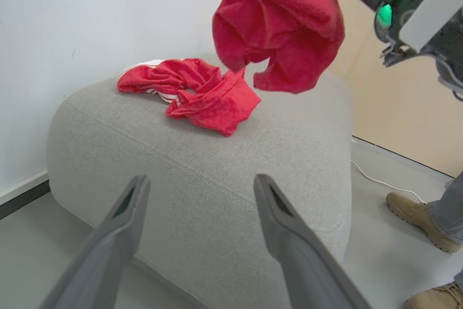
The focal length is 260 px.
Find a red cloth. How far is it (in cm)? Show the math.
Location: (277, 20)
Edges: (212, 27), (343, 27)
Size in the image = 343 - 212 = 131 px
Real size ≈ 11.0 cm
Distance = focal length · real size / size in the image = 260 · 11.0 / 131 = 21.8 cm
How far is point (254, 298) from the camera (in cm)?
38.0
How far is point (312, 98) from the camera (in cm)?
63.4
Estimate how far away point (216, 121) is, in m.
0.405
